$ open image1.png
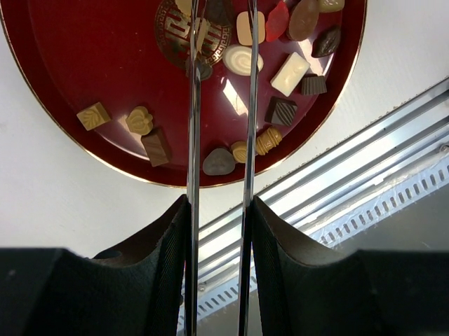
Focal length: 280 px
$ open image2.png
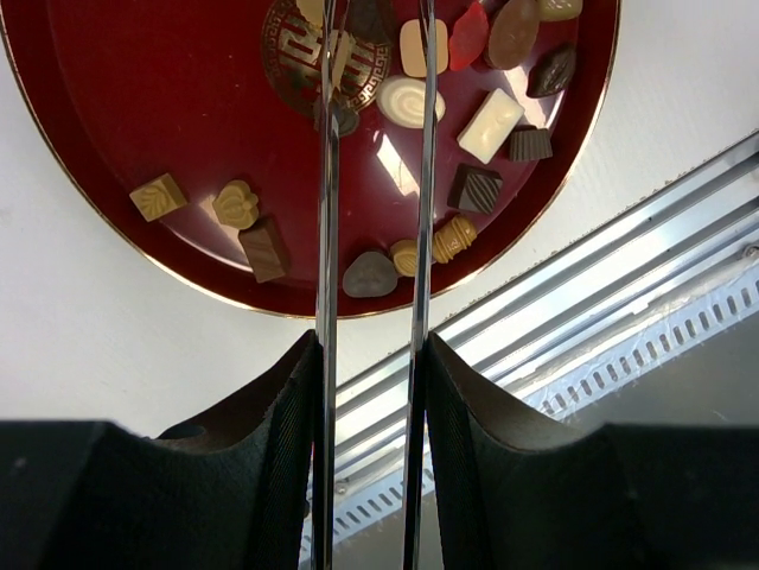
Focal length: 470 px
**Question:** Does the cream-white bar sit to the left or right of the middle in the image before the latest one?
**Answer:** right

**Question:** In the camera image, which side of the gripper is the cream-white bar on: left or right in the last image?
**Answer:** right

